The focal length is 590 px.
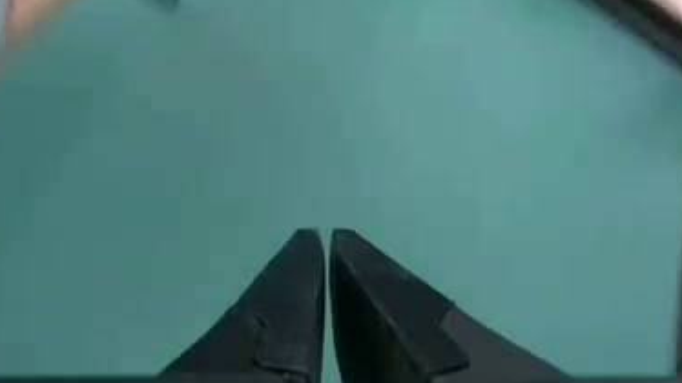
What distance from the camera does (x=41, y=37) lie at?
385 millimetres

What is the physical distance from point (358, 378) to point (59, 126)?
1.131 feet

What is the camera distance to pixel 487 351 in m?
0.07

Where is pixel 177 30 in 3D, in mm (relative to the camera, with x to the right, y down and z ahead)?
(-125, -123, 434)

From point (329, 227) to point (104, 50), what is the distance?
0.20 metres

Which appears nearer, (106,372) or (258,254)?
(106,372)

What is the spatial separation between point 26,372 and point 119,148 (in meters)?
0.15

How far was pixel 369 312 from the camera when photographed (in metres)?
0.08

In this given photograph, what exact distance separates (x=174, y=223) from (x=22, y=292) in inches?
3.89

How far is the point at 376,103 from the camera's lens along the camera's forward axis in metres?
0.49

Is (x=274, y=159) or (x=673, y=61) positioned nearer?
(x=274, y=159)

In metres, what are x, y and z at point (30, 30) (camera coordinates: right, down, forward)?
(-0.134, -0.069, 0.237)

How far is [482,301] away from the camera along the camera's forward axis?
0.46m

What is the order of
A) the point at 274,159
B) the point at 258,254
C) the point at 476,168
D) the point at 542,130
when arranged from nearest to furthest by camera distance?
the point at 258,254 < the point at 274,159 < the point at 476,168 < the point at 542,130

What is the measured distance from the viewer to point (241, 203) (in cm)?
40.5

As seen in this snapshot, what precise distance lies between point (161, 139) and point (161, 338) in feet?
0.44

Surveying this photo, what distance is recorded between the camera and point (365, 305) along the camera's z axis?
0.263 feet

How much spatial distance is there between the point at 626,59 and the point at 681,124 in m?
0.09

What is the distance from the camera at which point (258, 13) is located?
47.4 cm

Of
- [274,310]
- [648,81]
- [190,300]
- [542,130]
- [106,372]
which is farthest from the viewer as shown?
[648,81]

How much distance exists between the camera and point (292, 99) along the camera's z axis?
1.497 ft

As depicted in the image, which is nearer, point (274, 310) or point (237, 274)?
point (274, 310)

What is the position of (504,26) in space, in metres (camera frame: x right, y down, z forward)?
(0.161, -0.165, 0.601)
